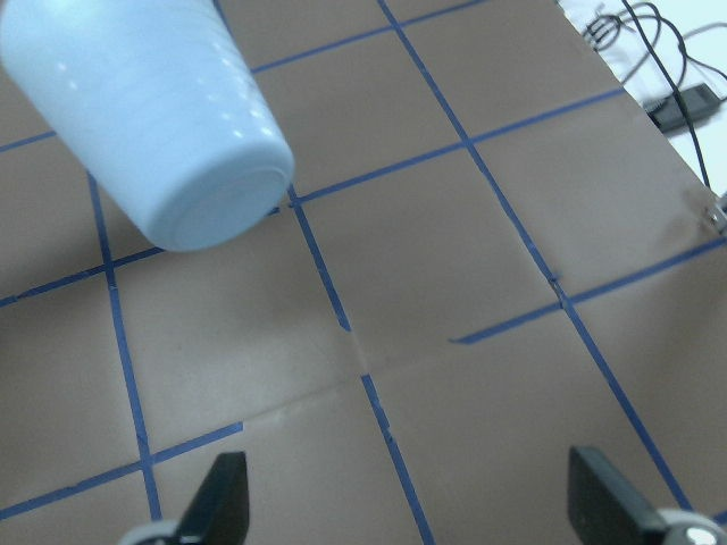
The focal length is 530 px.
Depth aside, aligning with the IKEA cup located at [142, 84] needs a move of 3.4 inches to the left and 4.6 inches up.
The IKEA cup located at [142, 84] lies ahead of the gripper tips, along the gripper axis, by 1.2 inches.
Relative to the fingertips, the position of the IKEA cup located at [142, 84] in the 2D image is higher.
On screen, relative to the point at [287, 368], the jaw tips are lower.
